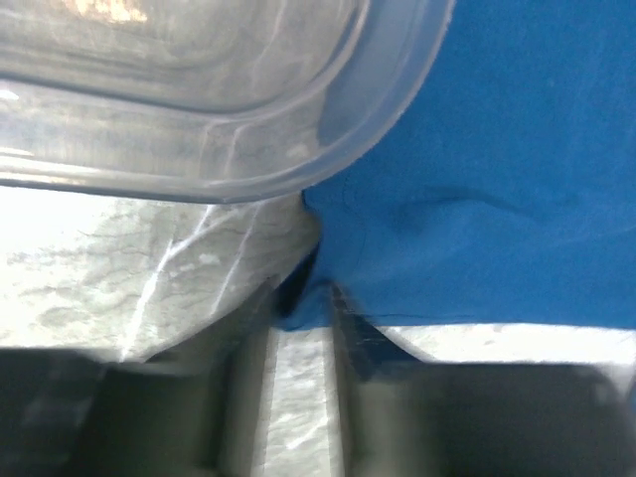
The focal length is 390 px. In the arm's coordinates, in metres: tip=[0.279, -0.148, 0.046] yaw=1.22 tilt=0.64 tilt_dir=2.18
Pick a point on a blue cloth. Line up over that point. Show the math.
Blue cloth: at (489, 213)
Where the gripper would land: (274, 253)
Error right in the image ~ 0.113 m
Error up in the image ~ 0.012 m
Image right, in the arm's axes = (cos(yaw), sin(yaw)) = (cos(1.22), sin(1.22)) = (0.344, 0.939)
Image up, in the arm's axes = (-sin(yaw), cos(yaw)) = (-0.939, 0.344)
Move = error right * image right + error up * image up = 0.113 * (0.344, 0.939) + 0.012 * (-0.939, 0.344) = (0.028, 0.110) m
Target = tip + move = (0.279, -0.148) + (0.028, 0.110) = (0.307, -0.038) m
Length of the move = sqrt(0.028**2 + 0.110**2) = 0.114 m
Already lined up (within 0.02 m)? 0.114 >= 0.02, so no
